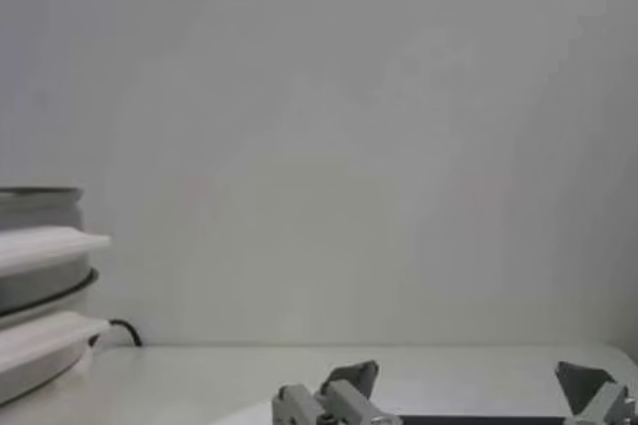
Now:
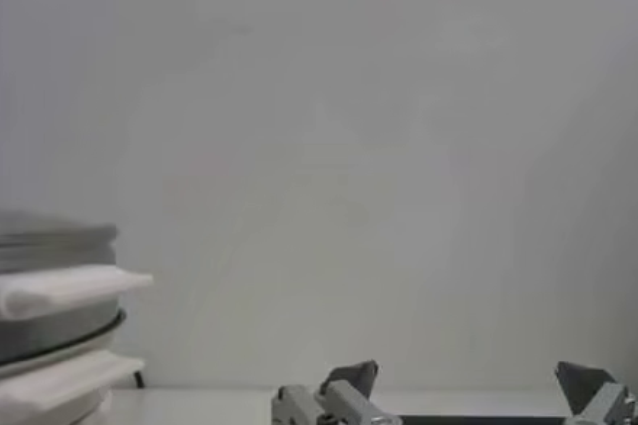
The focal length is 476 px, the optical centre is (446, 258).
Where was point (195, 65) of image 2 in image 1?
[166, 16]
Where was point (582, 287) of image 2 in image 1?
[575, 242]
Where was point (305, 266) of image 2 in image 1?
[291, 223]
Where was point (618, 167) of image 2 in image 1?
[614, 114]
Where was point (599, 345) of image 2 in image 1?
[593, 301]
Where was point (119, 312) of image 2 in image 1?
[91, 271]
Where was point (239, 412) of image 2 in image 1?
[231, 369]
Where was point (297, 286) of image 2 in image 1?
[285, 244]
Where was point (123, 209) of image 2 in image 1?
[107, 169]
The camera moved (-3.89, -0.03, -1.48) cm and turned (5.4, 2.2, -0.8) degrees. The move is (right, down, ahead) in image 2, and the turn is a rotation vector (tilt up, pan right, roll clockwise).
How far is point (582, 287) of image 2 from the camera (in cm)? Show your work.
Same point in image 1: (575, 242)
Lens distortion: small
With the camera's turn undone = (575, 242) rotated by (-5.4, -2.2, 0.8) degrees = (556, 289)
Parallax in x = 556 − 582 = -26 px
Pixels from centre = 556 − 446 = 110 px
Depth = (focal length × move right − pixels from centre × move ahead) / parallax = (476 × (-3.89) − 110 × (-1.48)) / (-26) = (-1851.64 − (-162.8)) / (-26) = -1688.84 / (-26) = 65.0 cm
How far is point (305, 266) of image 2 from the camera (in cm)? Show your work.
Same point in image 1: (291, 223)
Lens distortion: small
With the camera's turn undone = (291, 223) rotated by (-5.4, -2.2, 0.8) degrees = (271, 265)
Parallax in x = 271 − 305 = -34 px
Pixels from centre = 271 − 446 = -175 px
Depth = (focal length × move right − pixels from centre × move ahead) / parallax = (476 × (-3.89) − (-175) × (-1.48)) / (-34) = (-1851.64 − 259) / (-34) = -2110.64 / (-34) = 62.1 cm
